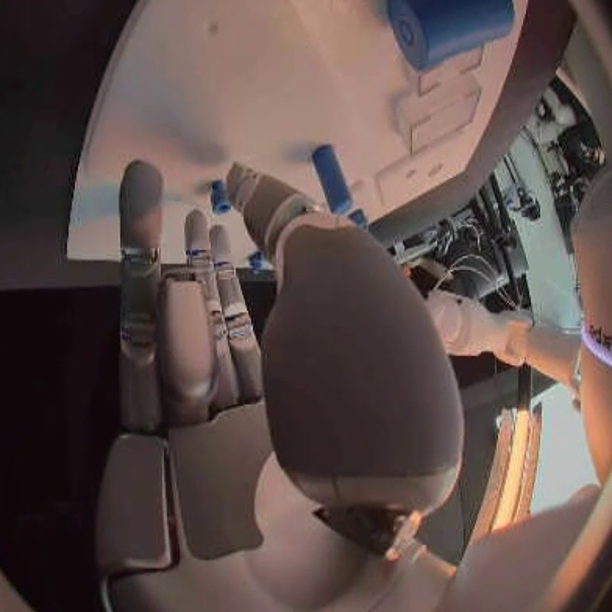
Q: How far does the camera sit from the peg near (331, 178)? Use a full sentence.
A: From where the picture was taken, the peg near (331, 178) is about 127 millimetres away.
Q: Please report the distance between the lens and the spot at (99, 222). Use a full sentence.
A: The distance from the camera to the spot at (99, 222) is 98 millimetres.
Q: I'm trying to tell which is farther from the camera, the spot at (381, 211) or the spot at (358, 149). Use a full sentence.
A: As for the spot at (381, 211) and the spot at (358, 149), the farther away is the spot at (381, 211).
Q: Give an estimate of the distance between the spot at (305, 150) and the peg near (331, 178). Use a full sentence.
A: The segment joining the spot at (305, 150) and the peg near (331, 178) has a length of 32 millimetres.
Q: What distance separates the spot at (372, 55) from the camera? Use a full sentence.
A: The distance between the lens and the spot at (372, 55) is 81 millimetres.
